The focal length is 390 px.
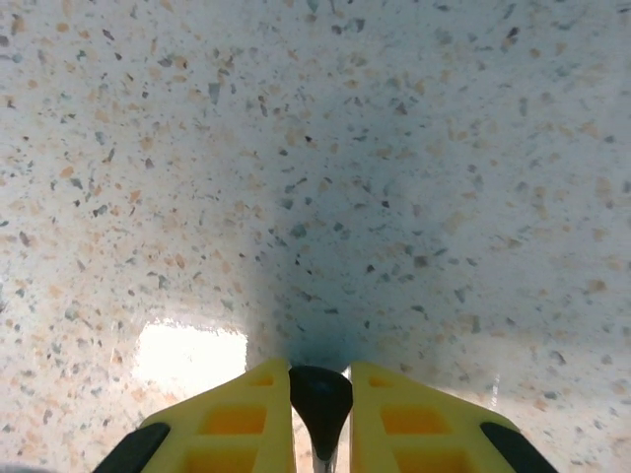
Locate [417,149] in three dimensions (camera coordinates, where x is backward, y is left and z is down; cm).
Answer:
(-8.3, -2.2, -2.0)

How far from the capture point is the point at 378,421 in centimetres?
6.4

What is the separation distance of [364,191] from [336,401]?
0.049 m

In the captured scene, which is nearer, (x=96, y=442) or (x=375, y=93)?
(x=375, y=93)

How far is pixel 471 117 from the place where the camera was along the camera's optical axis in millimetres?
81

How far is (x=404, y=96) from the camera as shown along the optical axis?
3.19 inches

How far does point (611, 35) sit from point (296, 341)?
0.307 ft

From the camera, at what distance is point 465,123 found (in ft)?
0.267

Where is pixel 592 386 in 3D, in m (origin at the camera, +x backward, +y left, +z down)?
(-0.094, -0.067, 0.036)

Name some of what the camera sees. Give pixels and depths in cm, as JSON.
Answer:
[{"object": "black bud", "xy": [319, 393], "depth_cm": 9.0}]

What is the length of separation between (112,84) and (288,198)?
0.046 metres

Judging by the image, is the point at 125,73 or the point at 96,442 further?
the point at 96,442

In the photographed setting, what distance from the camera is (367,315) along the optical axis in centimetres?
9.4

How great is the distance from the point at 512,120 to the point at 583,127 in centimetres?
1.5

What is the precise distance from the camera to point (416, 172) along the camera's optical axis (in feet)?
0.277

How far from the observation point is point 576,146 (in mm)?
81

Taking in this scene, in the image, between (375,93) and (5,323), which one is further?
(5,323)

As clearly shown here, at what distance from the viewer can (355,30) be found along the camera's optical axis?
0.258 ft
